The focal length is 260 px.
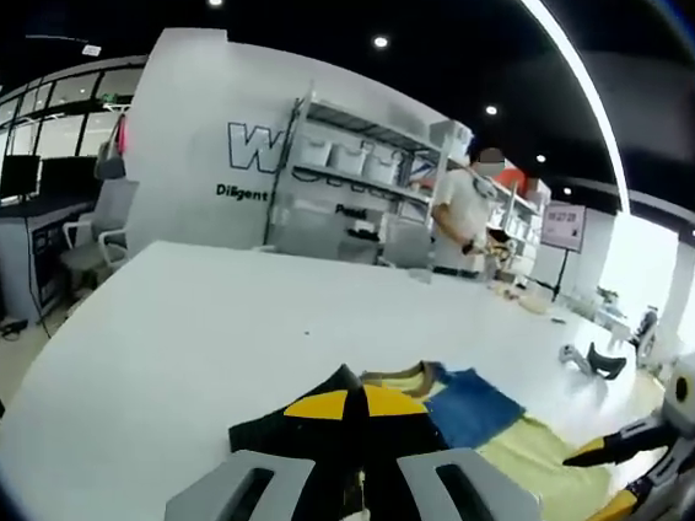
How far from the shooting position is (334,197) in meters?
2.82

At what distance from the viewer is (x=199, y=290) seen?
1.744 feet

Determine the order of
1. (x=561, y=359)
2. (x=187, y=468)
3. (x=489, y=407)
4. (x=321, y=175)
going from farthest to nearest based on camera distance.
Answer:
(x=321, y=175) > (x=561, y=359) > (x=489, y=407) > (x=187, y=468)

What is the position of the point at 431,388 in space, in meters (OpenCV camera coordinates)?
(0.139, 0.210, 0.377)

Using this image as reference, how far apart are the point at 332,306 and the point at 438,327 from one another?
28.9 cm

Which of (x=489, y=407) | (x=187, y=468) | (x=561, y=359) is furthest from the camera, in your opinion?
(x=561, y=359)

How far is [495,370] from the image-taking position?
464mm

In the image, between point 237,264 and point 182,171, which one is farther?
point 182,171

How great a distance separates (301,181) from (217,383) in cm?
255.3

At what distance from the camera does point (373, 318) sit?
61.8 cm

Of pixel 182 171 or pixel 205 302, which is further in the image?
pixel 182 171

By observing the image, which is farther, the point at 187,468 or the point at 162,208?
the point at 162,208

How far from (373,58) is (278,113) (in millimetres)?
1271

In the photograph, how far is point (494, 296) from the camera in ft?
3.84

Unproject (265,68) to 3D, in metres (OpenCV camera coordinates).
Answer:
(-0.850, -2.026, 2.090)

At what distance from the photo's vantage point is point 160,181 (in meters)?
1.93

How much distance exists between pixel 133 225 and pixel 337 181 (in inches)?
87.28

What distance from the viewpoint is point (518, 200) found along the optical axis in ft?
11.02

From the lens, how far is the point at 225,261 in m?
0.79

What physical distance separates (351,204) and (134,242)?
7.885 ft

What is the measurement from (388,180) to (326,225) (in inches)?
31.28

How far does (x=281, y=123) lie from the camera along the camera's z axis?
2363 mm

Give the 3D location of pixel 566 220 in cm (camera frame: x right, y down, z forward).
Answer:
(175.4, -34.8, 152.6)
